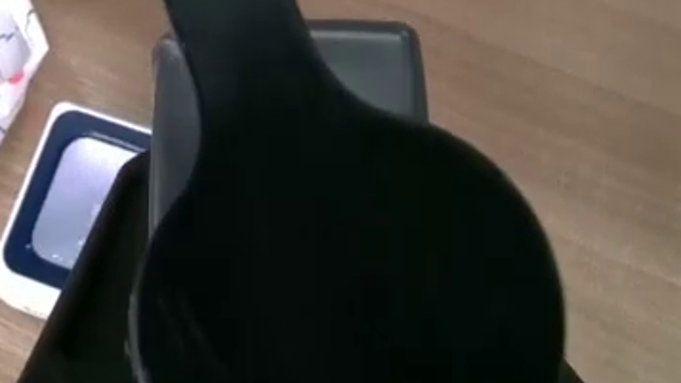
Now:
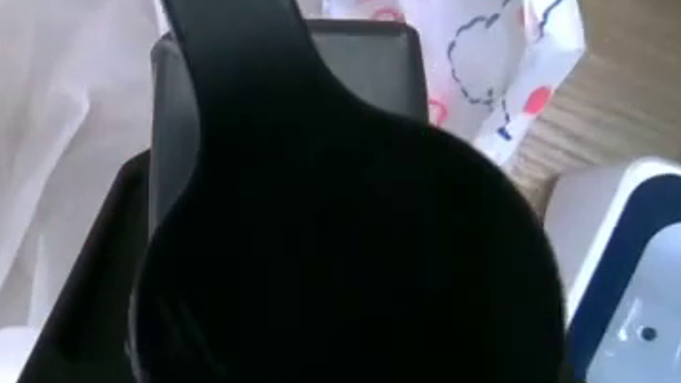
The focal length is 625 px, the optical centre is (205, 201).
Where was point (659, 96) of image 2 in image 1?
[148, 98]
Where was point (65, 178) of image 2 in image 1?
out of view
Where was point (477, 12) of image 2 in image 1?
[1, 32]
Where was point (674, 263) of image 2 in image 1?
[78, 163]
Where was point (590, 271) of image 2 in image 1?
[33, 170]
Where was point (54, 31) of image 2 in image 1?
out of view
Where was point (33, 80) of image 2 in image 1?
out of view
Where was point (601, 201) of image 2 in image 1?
[51, 133]
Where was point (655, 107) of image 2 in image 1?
[145, 105]
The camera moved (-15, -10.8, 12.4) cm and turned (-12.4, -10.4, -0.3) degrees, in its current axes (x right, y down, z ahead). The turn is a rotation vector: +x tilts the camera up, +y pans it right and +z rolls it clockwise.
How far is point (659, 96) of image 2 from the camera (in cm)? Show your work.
In image 1: (148, 98)
Lens distortion: small
Corrected for the turn = (148, 98) rotated by (12.4, 10.4, 0.3) degrees = (263, -49)
Shift in x = 263 - 659 = -396 px
Pixels from centre = 263 - 205 = 58 px
Depth = (focal length · move right - pixels from centre · move ahead) / shift = (625 · (-15) - 58 · 12.4) / (-396) = (-9375 - 719.2) / (-396) = -10094.2 / (-396) = 25.5 cm
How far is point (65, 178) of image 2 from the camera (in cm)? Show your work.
In image 1: out of view, so can't triangulate
Depth ≈ 28.9 cm
